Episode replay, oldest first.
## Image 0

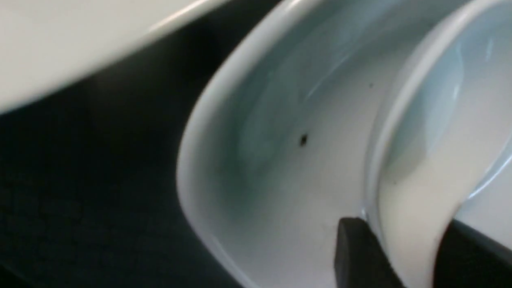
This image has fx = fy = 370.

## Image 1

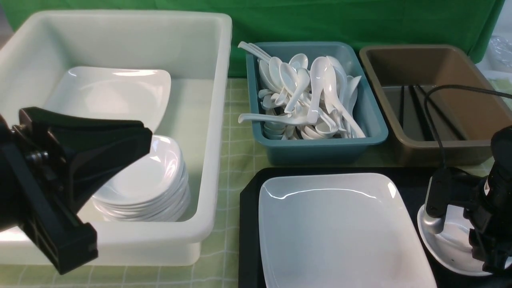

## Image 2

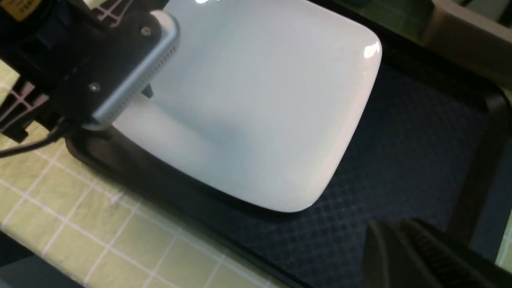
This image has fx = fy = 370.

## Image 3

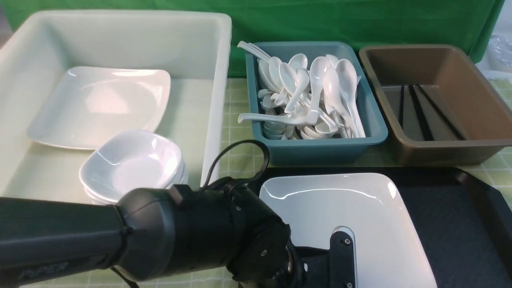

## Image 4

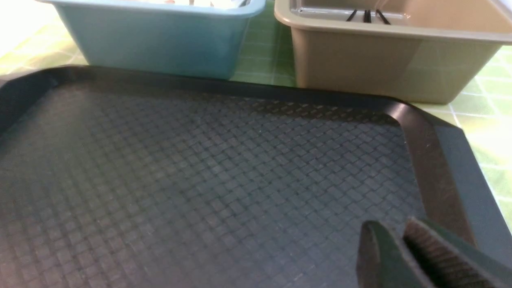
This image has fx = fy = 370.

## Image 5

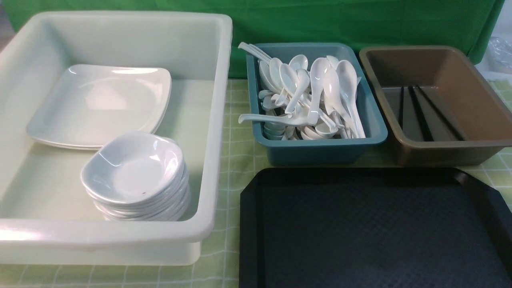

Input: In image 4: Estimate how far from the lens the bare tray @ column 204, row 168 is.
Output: About 31.0 cm
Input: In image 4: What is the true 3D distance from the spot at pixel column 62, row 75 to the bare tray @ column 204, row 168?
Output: About 20.5 cm
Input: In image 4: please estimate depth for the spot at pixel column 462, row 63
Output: About 34.7 cm
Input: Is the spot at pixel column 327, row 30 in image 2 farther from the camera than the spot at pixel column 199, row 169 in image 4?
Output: Yes
